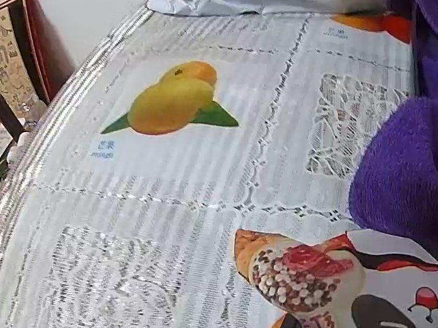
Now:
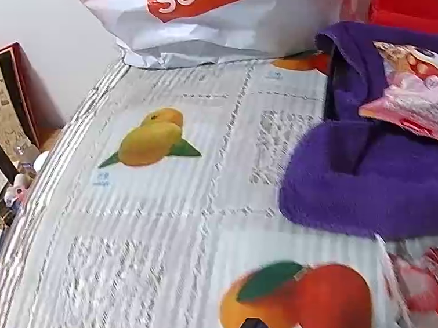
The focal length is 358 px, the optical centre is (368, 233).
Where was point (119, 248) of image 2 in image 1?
[120, 249]
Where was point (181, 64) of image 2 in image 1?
[217, 11]
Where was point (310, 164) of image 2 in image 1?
[405, 157]
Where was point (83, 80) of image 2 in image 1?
[102, 31]
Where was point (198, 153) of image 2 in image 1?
[235, 123]
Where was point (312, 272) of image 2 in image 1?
hidden
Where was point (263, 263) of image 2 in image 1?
hidden
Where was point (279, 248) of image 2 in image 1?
hidden
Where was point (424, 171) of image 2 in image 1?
out of view
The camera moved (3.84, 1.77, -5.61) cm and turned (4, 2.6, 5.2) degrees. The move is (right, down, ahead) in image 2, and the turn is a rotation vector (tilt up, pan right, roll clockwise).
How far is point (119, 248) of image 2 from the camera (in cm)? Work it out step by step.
Same point in image 1: (120, 249)
Lens distortion: too large to triangulate
Estimated depth ≈ 18.6 cm
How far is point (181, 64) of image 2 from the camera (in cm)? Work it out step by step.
Same point in image 1: (217, 11)
Lens distortion: too large to triangulate
Estimated depth ≈ 29.0 cm
